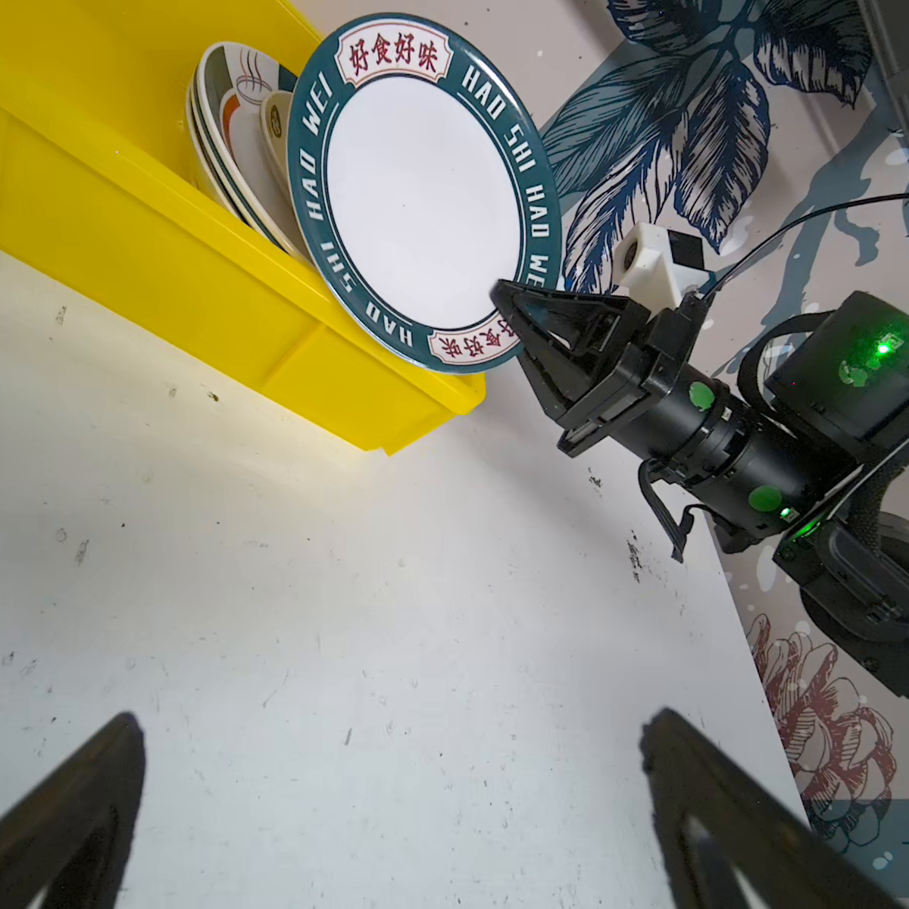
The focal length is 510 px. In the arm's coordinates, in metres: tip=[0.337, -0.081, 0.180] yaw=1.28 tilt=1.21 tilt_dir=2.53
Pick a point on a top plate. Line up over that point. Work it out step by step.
Top plate: at (423, 191)
Spot straight below the gripper: (107, 797)
Gap right in the image ≈ 0.050 m
Gap up in the image ≈ 0.269 m
Image right, in the arm's axes = (cos(yaw), sin(yaw)) = (cos(1.28), sin(1.28)) = (0.287, 0.958)
Image up, in the arm's axes = (-sin(yaw), cos(yaw)) = (-0.958, 0.287)
Move = gap right × image right + gap up × image up = 0.050 × (0.287, 0.958) + 0.269 × (-0.958, 0.287) = (-0.243, 0.125) m
Target = tip + move = (0.337, -0.081) + (-0.243, 0.125) = (0.094, 0.044) m
Length of the move = √((-0.243)² + 0.125²) = 0.273 m
Lined up before the move (within 0.02 m)? 0.273 ≥ 0.02, so no
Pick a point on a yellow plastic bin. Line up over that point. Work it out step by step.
Yellow plastic bin: at (9, 108)
Spot straight below the gripper: (107, 797)
Gap right in the image ≈ -0.120 m
Gap up in the image ≈ 0.194 m
Image right, in the arm's axes = (cos(yaw), sin(yaw)) = (cos(1.28), sin(1.28)) = (0.287, 0.958)
Image up, in the arm's axes = (-sin(yaw), cos(yaw)) = (-0.958, 0.287)
Move = gap right × image right + gap up × image up = -0.120 × (0.287, 0.958) + 0.194 × (-0.958, 0.287) = (-0.220, -0.059) m
Target = tip + move = (0.337, -0.081) + (-0.220, -0.059) = (0.117, -0.140) m
Length of the move = √((-0.220)² + (-0.059)²) = 0.228 m
Lined up before the move (within 0.02 m)? 0.228 ≥ 0.02, so no
